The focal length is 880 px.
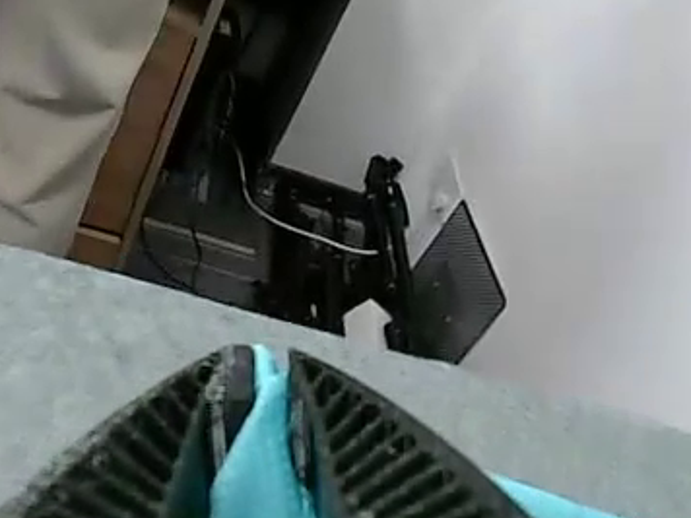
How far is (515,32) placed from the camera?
1.26m

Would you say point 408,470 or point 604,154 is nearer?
point 408,470

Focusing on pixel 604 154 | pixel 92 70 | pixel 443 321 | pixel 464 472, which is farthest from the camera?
pixel 443 321

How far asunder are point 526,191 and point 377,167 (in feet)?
1.36

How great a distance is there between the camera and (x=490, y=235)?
1.29 m

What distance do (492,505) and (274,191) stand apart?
157.1cm

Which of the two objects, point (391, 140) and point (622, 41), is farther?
point (391, 140)

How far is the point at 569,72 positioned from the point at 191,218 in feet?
2.52

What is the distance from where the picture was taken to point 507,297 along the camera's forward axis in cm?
124.7

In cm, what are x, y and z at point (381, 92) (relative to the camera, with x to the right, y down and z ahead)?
(6.4, -29.9, 157.4)

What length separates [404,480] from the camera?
0.323 ft

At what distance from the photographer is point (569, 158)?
1151mm

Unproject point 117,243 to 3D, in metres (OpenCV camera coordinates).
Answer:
(-0.333, -0.022, 1.276)

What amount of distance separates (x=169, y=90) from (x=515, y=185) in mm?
494

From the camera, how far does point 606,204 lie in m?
1.09

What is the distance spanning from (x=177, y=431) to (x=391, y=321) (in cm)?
135.5

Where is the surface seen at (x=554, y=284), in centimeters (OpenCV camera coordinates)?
(27.0, 3.2, 116.5)

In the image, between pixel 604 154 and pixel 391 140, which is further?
pixel 391 140

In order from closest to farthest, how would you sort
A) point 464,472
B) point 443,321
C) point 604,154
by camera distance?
point 464,472, point 604,154, point 443,321

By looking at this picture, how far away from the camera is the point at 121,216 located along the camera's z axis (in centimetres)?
125.0

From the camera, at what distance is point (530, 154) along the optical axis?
1221mm

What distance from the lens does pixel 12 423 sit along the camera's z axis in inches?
20.00

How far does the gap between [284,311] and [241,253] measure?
16.2 cm
